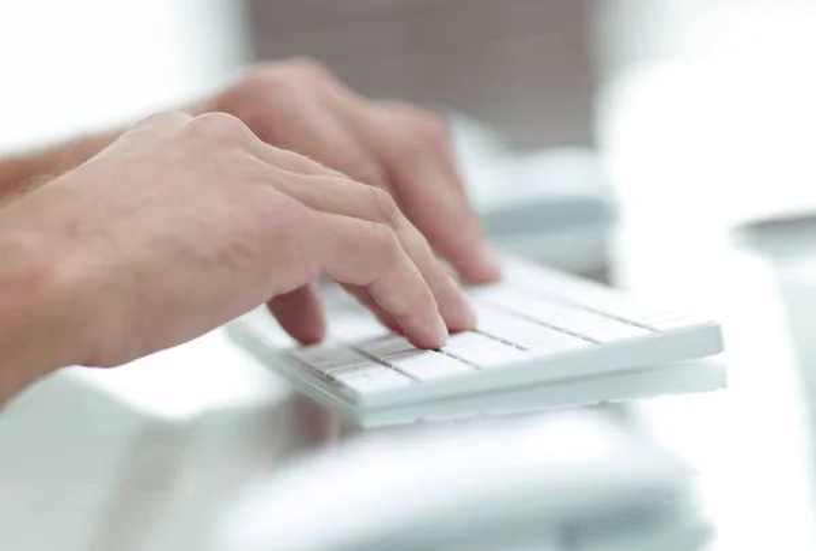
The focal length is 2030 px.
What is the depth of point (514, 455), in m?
0.63
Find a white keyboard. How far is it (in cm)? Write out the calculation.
Position in the image: (499, 354)
Endpoints: (250, 350), (720, 342)
Apparent size = √((720 − 250)² + (350 − 342)²) = 470 px
Actual size ≈ 15.9 cm
Distance from the camera = focal length × actual size / apparent size = 2030 × 15.9 / 470 = 68.7 cm
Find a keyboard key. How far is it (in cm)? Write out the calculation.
Position in the image: (429, 365)
Endpoints: (388, 362), (472, 369)
Apparent size = √((472 − 388)² + (369 − 362)²) = 84 px
Actual size ≈ 2.8 cm
Distance from the camera = focal length × actual size / apparent size = 2030 × 2.8 / 84 = 67.7 cm
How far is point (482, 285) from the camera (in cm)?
85.6
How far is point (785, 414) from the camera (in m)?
0.65
